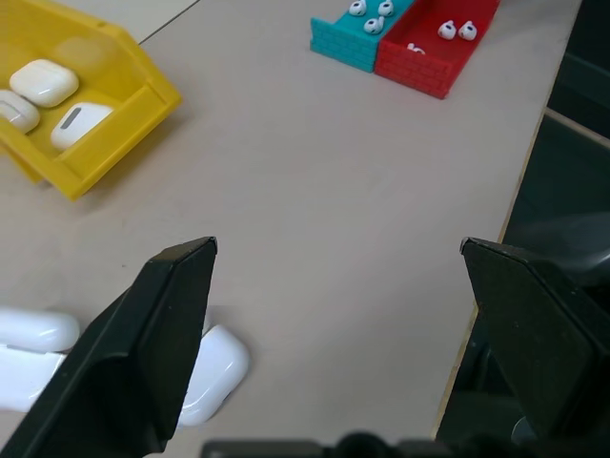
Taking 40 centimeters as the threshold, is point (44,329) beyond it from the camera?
No
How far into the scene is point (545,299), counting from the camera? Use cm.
7.1 centimeters
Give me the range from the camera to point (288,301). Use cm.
23.2 centimeters
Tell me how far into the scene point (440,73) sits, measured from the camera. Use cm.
31.3 centimeters
